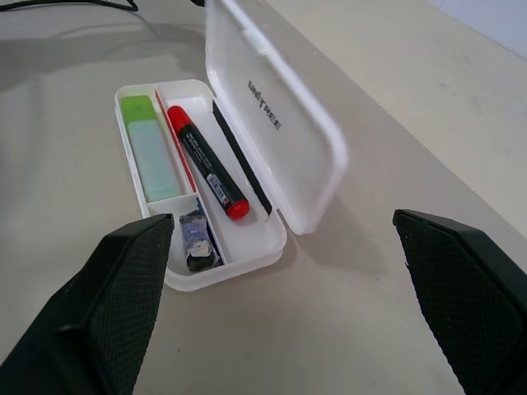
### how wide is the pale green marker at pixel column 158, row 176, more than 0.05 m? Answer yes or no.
No.

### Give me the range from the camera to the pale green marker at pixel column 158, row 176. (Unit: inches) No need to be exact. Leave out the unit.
10

